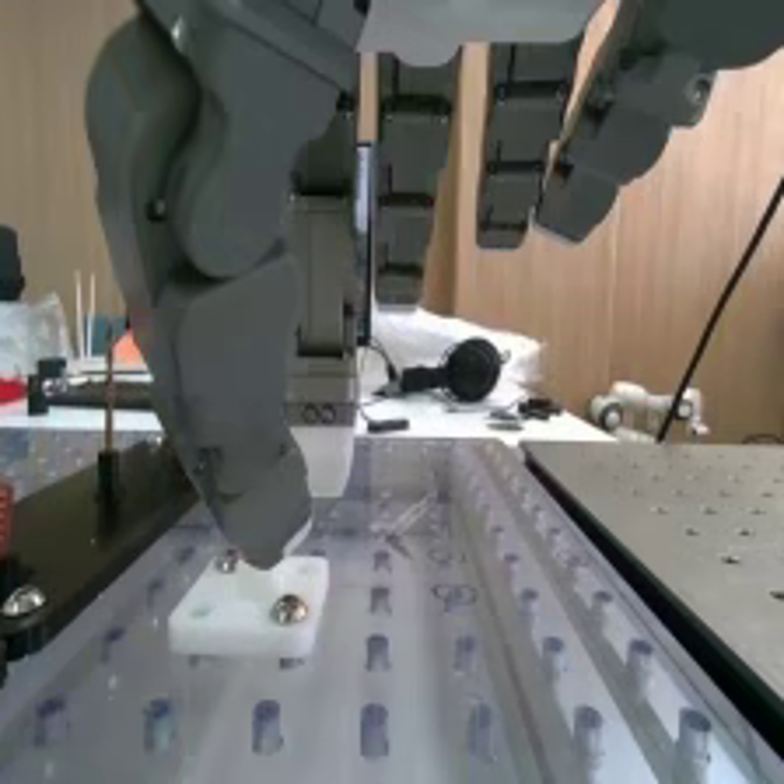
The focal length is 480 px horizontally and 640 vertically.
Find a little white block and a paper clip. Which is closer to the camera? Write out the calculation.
Little white block: pixel (208, 617), depth ≈ 13.0 cm
Paper clip: pixel (453, 596), depth ≈ 16.1 cm
Comparison: 13.0 < 16.1
Answer: little white block
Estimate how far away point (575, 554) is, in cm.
18.8
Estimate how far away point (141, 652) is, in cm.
12.8
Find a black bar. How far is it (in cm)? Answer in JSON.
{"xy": [131, 544], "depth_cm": 17.4}
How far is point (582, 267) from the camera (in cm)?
254.6
